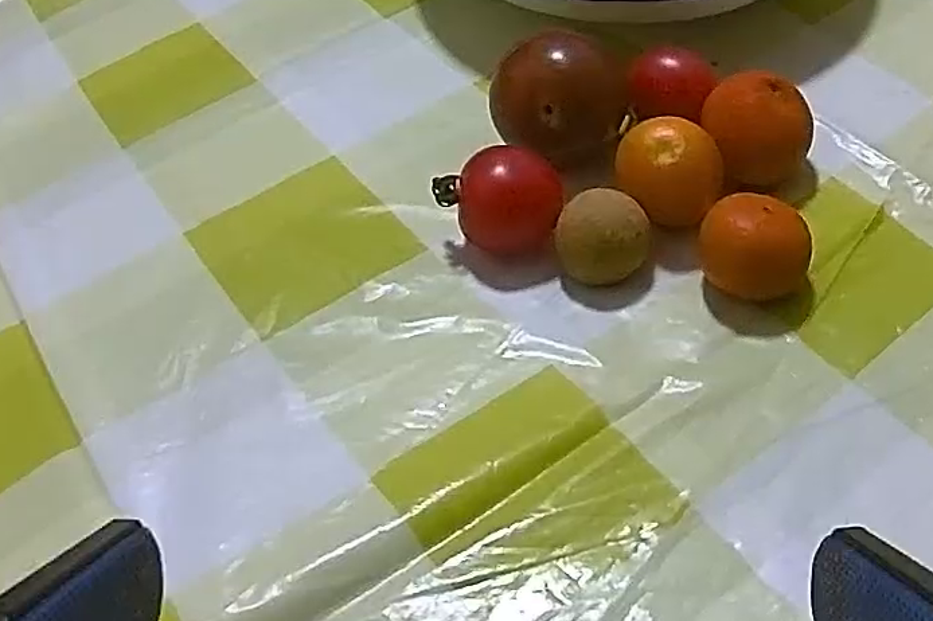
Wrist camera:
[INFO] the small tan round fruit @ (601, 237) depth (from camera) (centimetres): 26
